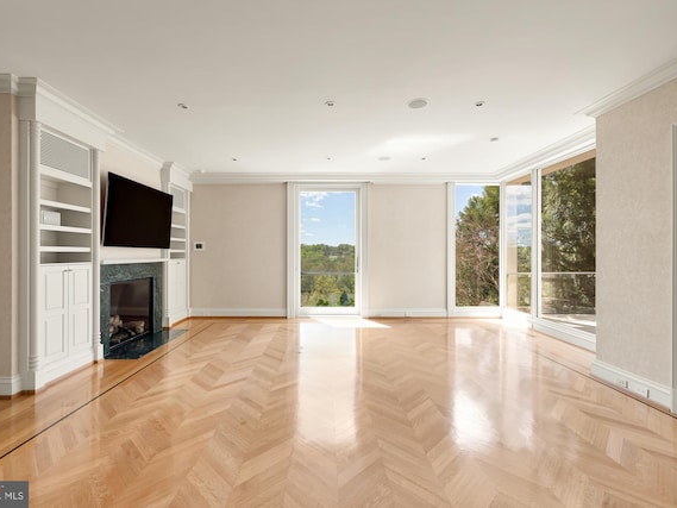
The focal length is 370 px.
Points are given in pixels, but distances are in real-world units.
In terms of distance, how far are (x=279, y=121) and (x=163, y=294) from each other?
349cm

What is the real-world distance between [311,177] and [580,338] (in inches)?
192

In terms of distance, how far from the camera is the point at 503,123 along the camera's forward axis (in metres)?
4.24

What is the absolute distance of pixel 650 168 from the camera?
126 inches

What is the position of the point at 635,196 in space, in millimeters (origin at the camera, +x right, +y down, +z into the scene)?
(2619, -504, 3331)

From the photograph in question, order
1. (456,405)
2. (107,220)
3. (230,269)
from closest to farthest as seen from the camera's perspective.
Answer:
(456,405)
(107,220)
(230,269)

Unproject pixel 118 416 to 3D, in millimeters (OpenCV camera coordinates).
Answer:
(-1662, 1228, 2715)

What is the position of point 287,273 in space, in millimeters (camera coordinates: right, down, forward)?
(-980, 360, 6925)

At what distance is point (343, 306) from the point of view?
7.10 meters

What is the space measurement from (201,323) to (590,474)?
5724 millimetres

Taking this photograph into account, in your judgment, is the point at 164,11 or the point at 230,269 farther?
the point at 230,269

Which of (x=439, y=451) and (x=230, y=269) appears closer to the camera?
(x=439, y=451)

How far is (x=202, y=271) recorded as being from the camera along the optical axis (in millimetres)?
6896

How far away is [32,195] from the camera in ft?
10.4

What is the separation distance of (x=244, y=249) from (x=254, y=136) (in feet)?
9.22

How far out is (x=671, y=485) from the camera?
6.62 feet

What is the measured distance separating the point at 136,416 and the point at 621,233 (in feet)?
14.5

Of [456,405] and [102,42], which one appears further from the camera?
[456,405]

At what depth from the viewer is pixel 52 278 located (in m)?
3.40

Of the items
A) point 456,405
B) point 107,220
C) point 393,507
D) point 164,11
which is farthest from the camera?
point 107,220

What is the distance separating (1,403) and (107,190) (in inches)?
91.5

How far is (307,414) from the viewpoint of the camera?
2794 millimetres

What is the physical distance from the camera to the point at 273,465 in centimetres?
212
